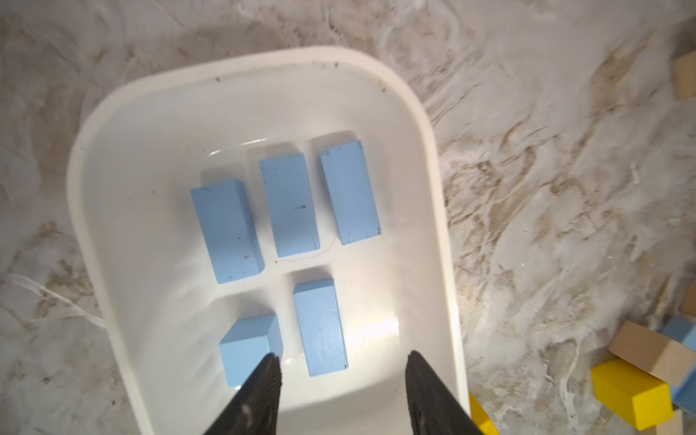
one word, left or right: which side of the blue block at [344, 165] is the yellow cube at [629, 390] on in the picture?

Right.

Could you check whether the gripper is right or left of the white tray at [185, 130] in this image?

Right.

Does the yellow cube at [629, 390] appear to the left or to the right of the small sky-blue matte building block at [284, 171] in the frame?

Right.

